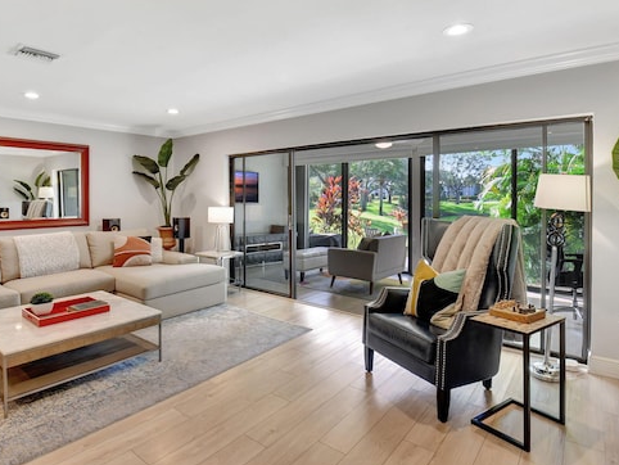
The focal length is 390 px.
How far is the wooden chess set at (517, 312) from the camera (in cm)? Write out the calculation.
Endpoints: (492, 305), (544, 318)
True size ≈ 30.4 cm
Size in pixels = √((544 - 492)² + (318 - 305)²) = 54 px
Distance = focal length · true size / size in pixels = 390 · 30.4 / 54 = 219.6 cm
